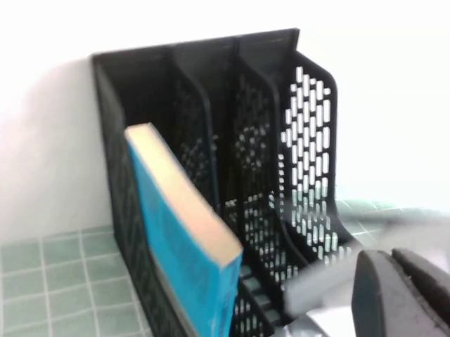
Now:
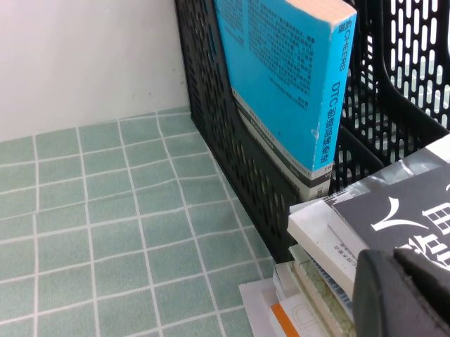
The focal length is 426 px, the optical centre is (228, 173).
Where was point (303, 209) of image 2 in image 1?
out of view
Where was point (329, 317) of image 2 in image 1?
out of view
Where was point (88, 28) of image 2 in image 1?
[19, 165]
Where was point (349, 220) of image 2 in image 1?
out of view
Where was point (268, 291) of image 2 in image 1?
out of view
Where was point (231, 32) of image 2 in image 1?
[150, 214]
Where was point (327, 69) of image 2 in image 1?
[219, 288]
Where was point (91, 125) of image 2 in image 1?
[13, 242]
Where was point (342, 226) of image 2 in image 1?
out of view
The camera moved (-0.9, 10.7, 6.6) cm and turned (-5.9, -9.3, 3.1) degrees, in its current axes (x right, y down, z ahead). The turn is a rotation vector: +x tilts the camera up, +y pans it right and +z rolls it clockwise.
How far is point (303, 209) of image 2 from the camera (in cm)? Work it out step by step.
Same point in image 1: out of view, so can't triangulate
Depth by eye: about 29.7 cm
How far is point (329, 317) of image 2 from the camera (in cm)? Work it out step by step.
Same point in image 1: out of view, so can't triangulate
Depth by eye: about 28.3 cm
